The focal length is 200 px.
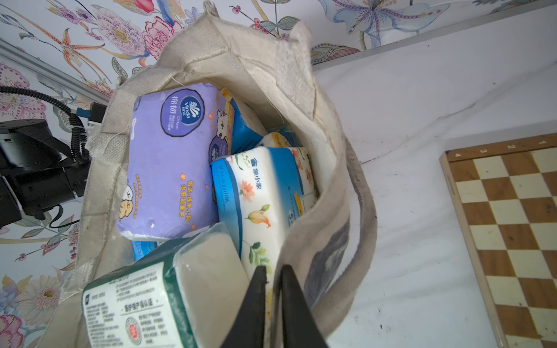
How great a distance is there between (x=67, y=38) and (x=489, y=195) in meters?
0.922

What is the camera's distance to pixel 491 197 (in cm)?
23.8

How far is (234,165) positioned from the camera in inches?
5.96

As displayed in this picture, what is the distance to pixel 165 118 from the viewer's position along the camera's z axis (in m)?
0.179

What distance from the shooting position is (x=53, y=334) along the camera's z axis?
7.02 inches

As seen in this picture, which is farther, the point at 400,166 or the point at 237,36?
the point at 400,166

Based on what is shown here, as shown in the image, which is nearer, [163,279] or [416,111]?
[163,279]

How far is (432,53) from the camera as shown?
344 mm

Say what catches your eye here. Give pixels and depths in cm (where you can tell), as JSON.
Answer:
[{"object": "green-white pack", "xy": [135, 304], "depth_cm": 12.1}, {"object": "wooden chessboard", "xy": [512, 226]}, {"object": "lilac pack", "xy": [171, 168], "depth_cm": 16.7}]

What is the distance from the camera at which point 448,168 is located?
0.268 metres

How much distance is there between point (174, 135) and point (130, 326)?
0.129m

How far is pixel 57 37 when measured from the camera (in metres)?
0.514

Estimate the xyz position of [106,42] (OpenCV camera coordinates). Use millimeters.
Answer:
(-436, -304, 511)

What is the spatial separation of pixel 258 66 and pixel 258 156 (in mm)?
60

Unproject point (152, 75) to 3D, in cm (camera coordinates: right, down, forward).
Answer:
(-11.8, -8.4, 19.3)

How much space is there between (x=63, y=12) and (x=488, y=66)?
848mm

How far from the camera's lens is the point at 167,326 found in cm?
10.9

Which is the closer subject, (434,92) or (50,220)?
(434,92)
